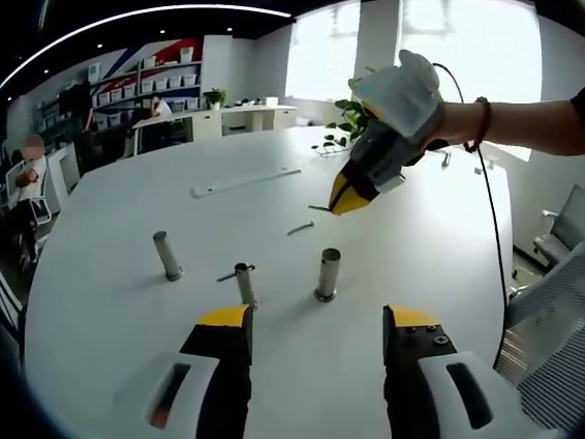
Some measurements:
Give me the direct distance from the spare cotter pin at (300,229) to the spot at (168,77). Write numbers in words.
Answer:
Seventeen feet
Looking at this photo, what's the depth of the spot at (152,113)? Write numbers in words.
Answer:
Nine feet
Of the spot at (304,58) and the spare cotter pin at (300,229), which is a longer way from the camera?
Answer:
The spot at (304,58)
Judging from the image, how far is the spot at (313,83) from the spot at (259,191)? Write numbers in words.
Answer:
Twelve feet
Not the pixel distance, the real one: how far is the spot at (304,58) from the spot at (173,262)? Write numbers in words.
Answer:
Fourteen feet
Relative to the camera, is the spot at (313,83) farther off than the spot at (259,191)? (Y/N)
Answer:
Y
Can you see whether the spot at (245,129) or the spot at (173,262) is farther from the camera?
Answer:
The spot at (245,129)
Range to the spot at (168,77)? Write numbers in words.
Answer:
Twelve feet
